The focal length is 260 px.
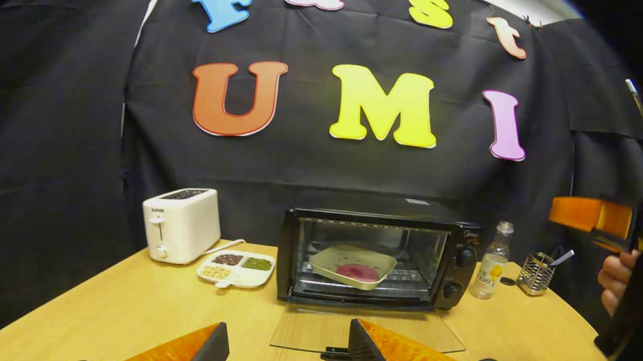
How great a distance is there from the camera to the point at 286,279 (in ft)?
1.27

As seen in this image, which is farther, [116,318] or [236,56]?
[236,56]

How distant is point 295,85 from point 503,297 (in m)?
0.84

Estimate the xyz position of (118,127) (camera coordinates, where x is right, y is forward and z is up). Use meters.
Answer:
(-0.622, 0.610, 0.220)

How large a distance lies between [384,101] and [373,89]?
51 millimetres

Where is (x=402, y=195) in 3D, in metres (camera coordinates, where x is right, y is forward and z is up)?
(0.238, 0.726, -0.044)

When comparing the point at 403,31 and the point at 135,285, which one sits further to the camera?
the point at 403,31

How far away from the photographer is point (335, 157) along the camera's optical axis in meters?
0.73

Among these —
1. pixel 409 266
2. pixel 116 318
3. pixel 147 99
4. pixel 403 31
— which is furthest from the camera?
pixel 403 31

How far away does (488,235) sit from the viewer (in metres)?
0.73

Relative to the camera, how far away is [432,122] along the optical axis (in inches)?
28.73

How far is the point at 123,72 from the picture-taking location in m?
0.59

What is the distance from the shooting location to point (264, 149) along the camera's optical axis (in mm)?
721

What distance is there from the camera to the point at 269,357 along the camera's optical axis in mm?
257

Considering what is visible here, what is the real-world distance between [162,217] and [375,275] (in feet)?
1.42

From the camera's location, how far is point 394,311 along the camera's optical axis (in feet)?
1.28

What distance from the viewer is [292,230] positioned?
0.38 meters

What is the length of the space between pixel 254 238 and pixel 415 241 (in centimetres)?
46.3

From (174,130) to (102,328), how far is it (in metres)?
0.65

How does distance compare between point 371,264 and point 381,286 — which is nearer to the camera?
point 381,286

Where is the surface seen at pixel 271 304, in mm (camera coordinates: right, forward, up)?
(-83, 387, -241)

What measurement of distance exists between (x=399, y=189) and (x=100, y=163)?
35.48 inches

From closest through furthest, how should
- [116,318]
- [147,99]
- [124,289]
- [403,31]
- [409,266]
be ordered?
[116,318] → [124,289] → [409,266] → [147,99] → [403,31]
